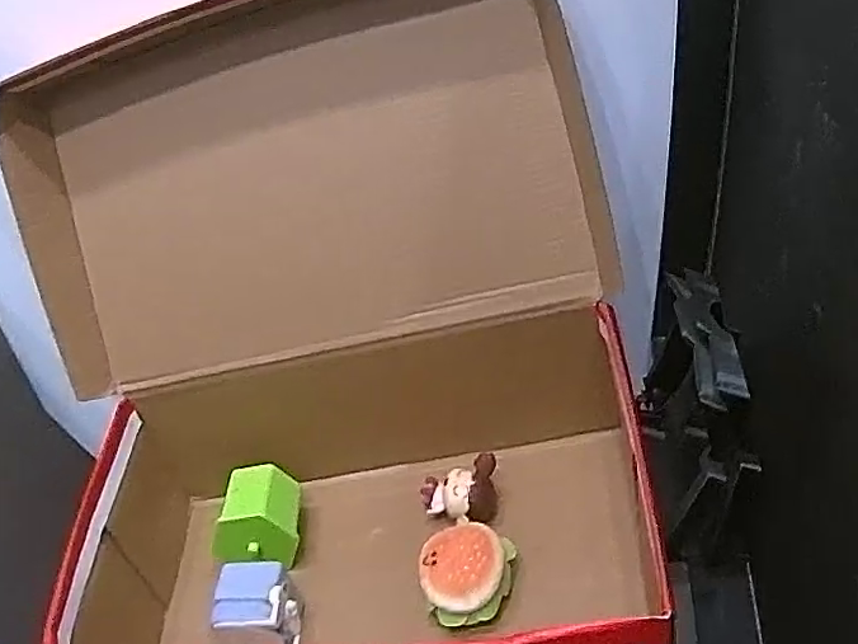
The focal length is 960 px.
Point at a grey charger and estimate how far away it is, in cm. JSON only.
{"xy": [253, 605], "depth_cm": 53.7}
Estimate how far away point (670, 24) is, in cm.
49.0
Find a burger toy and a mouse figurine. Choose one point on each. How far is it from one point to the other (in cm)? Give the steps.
Burger toy: pixel (466, 576), depth ≈ 51.9 cm
Mouse figurine: pixel (456, 490), depth ≈ 56.6 cm
Difference in the image plane ≈ 4.4 cm
Depth difference = 56.6 - 51.9 = 4.7 cm
Straight-line distance = sqrt(difference in the image plane^2 + depth difference^2) = sqrt(4.4^2 + 4.7^2) = 6.4 cm
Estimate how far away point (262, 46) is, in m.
0.528
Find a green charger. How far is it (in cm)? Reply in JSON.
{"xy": [263, 516], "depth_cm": 57.9}
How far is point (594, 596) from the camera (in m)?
0.517
